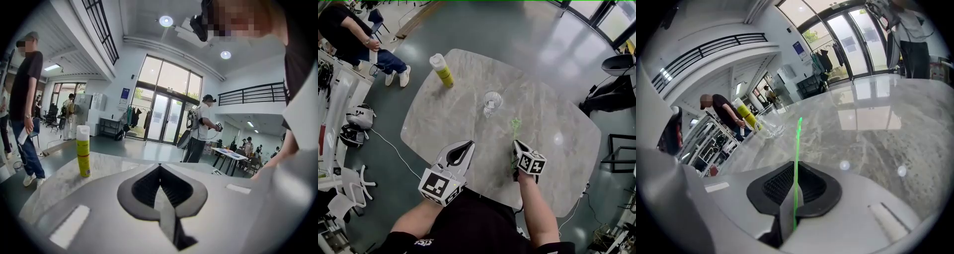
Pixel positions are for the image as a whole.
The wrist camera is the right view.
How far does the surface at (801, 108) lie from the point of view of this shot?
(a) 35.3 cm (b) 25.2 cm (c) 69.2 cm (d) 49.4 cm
(a) 35.3 cm

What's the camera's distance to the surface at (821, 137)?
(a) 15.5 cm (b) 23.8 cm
(a) 15.5 cm

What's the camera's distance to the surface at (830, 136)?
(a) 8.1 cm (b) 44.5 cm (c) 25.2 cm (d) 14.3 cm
(d) 14.3 cm

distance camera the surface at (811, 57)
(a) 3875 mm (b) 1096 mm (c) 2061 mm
(c) 2061 mm

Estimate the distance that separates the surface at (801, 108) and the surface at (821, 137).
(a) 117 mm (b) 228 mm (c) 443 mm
(b) 228 mm

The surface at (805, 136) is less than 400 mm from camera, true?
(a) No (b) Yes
(b) Yes

